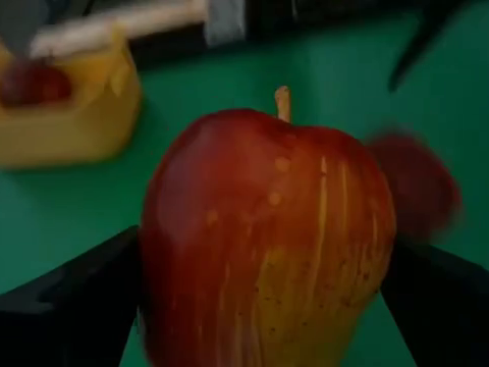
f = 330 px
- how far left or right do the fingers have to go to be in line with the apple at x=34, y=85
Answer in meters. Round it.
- 0.20 m left
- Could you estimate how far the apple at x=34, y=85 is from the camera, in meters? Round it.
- around 0.30 m
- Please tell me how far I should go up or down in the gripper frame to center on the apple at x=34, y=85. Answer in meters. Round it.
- 0.04 m up
